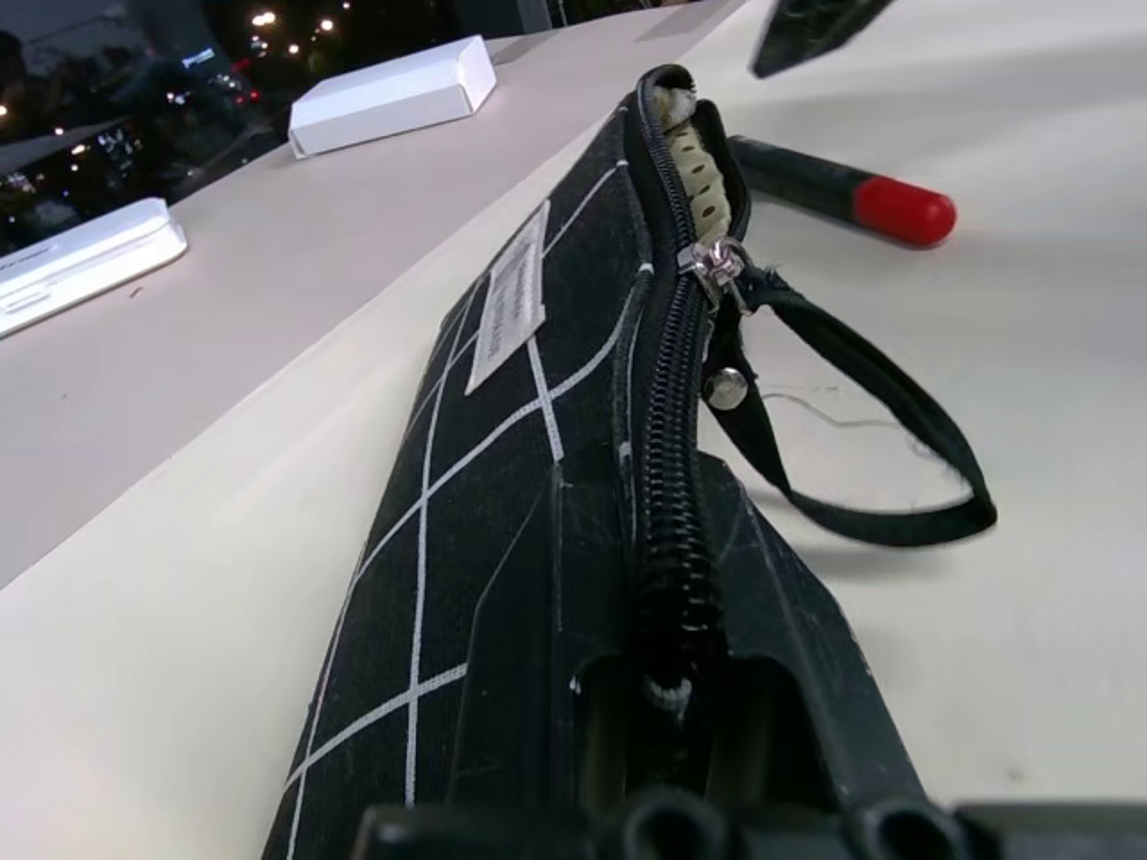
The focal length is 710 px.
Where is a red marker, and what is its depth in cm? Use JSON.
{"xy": [909, 214], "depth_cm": 23.9}
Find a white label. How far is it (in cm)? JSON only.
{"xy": [511, 312], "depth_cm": 16.9}
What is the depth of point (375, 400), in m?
0.267
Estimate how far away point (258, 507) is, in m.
0.237
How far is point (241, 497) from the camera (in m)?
0.245
